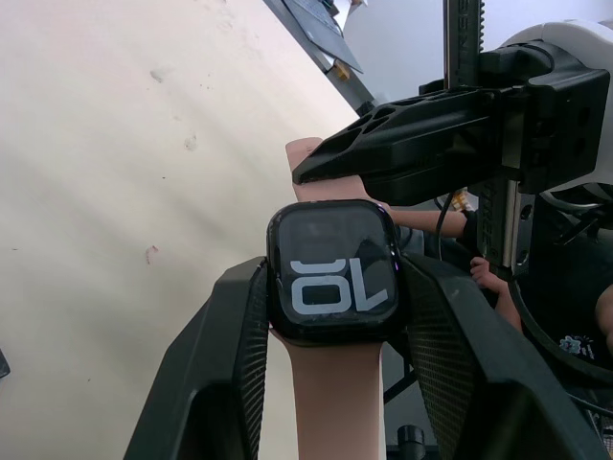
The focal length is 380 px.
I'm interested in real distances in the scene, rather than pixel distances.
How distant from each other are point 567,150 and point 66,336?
0.183 metres

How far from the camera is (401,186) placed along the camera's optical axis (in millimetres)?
118

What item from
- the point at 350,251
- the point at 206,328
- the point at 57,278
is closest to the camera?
the point at 206,328

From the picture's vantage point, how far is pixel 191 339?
65 millimetres

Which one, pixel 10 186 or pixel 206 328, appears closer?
pixel 206 328

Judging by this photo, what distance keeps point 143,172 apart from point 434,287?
0.587 ft

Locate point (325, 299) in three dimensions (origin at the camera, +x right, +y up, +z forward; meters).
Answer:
(0.004, -0.017, 0.089)

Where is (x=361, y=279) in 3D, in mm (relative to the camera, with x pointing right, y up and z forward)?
(14, -12, 93)

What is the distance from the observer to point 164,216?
0.200 m

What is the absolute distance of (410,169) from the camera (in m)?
0.116

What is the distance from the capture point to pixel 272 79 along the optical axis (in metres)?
0.422

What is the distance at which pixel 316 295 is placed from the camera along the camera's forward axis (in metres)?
0.090

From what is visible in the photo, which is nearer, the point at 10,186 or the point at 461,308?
the point at 461,308

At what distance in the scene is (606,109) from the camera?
118 mm

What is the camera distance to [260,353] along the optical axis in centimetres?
7.8

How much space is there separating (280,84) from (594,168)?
1.191 ft

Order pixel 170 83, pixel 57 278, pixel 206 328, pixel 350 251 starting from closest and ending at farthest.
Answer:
pixel 206 328 < pixel 350 251 < pixel 57 278 < pixel 170 83

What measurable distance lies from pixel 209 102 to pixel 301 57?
297 mm

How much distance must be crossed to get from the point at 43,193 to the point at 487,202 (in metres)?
0.183

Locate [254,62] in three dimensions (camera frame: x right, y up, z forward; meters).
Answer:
(-0.057, 0.182, 0.409)

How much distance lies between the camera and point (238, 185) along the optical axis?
266 mm

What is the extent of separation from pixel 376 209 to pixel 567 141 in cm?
6.5

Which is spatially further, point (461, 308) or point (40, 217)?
point (40, 217)
